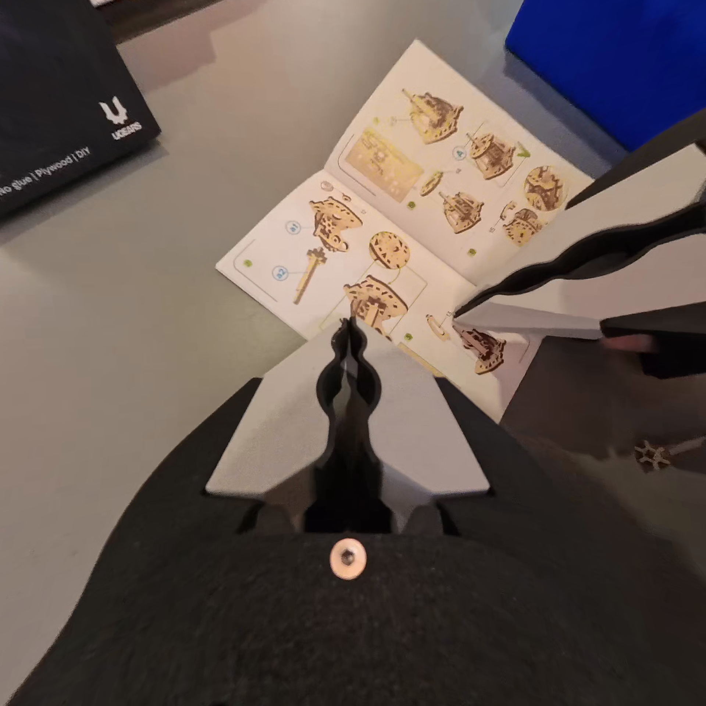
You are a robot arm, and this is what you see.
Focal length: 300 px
Input: Taking 7 inches as the threshold, is the desk located at [160, 305] beyond it from the camera? Return a boolean.
Output: False
Input: For the blue box located at [619, 61] and the small gear-ended shaft located at [665, 454], whose distance to the camera is larger?
Output: The blue box.
Input: Is the separation between the surface at [304, 149] and the camera under 16 inches? Return a boolean.
Output: True
Input: distance from camera to the dark box located at [57, 114]?
Output: About 4.8 inches.
Input: The surface at [85, 83] or the surface at [299, 454], farther from camera?
Output: The surface at [85, 83].
Input: Please determine how far apart the desk located at [160, 305] and the blue box located at [619, 61] are.
Output: About 13.0 inches.
